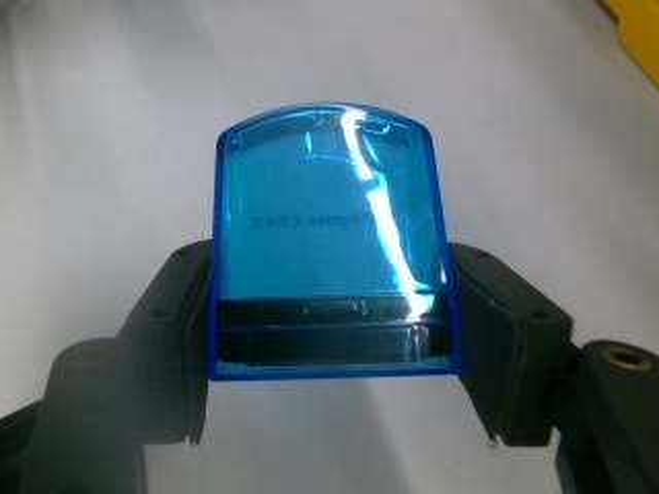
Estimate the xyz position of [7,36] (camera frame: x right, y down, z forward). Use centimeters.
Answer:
(-19.5, -12.8, 25.2)

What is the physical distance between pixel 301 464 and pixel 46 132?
0.204m

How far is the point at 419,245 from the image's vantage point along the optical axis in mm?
86

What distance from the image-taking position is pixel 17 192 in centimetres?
20.4

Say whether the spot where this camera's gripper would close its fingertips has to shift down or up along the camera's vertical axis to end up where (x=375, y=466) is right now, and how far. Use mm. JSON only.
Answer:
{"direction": "down", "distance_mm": 71}

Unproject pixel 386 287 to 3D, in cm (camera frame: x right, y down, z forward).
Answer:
(1.0, 0.7, 8.2)

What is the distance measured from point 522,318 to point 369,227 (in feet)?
0.096

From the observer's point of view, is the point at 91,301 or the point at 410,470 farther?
the point at 91,301

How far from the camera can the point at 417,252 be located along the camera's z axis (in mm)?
86

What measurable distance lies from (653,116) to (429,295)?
0.209m

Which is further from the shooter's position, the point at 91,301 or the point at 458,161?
the point at 458,161

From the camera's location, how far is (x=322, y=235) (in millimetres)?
83

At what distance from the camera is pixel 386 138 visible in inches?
3.43

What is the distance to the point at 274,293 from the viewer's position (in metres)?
0.079

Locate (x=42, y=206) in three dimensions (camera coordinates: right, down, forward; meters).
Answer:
(-0.137, -0.019, 0.201)

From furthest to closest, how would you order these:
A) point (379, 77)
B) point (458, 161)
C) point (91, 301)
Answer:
point (379, 77), point (458, 161), point (91, 301)

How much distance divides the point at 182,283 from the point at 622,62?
0.261 m

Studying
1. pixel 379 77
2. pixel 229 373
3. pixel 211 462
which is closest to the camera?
pixel 229 373

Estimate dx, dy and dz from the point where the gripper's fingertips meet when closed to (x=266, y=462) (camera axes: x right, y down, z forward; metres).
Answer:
(-0.021, 0.070, 0.045)

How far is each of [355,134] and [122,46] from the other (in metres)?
0.225

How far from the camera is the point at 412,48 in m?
0.248

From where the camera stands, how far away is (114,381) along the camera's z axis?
0.058m

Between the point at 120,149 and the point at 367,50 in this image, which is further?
the point at 367,50

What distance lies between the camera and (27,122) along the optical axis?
8.78 inches

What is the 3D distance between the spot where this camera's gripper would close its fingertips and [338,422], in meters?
0.078

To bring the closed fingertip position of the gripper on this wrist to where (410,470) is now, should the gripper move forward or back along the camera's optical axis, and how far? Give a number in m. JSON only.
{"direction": "forward", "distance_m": 0.046}

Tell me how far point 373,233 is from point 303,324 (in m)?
0.021
